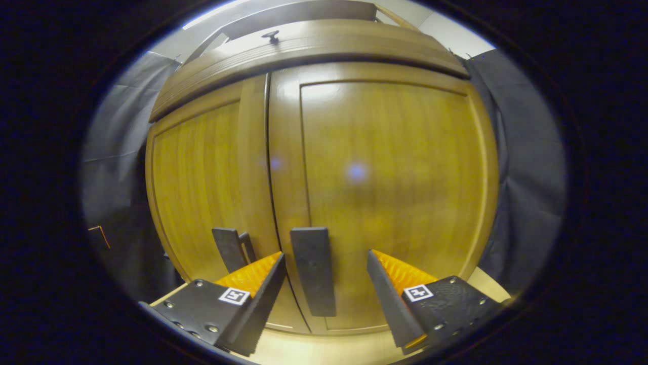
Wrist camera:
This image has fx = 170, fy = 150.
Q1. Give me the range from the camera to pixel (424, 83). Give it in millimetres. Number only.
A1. 111

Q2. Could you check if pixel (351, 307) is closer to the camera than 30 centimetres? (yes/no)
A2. Yes

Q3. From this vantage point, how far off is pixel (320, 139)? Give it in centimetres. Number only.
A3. 12

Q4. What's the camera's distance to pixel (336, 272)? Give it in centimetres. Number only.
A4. 14

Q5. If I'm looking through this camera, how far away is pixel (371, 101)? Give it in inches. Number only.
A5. 5

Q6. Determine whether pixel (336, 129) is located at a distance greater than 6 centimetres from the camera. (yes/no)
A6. Yes

